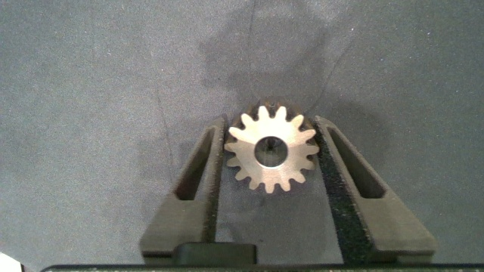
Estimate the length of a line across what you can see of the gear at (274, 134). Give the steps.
Physical span: about 3.6 cm
Endpoints: (262, 183), (282, 106)
Apparent span = sqrt((282 - 262)^2 + (183 - 106)^2) = 80 px
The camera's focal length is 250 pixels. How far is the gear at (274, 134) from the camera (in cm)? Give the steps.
Distance = focal length * physical span / apparent span = 250 * 3.6 / 80 = 11.2 cm
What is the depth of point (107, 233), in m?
0.169
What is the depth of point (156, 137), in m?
0.141
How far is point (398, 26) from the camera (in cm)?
11.0
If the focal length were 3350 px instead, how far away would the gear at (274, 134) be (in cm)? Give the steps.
Distance = focal length * physical span / apparent span = 3350 * 3.6 / 80 = 150.8 cm
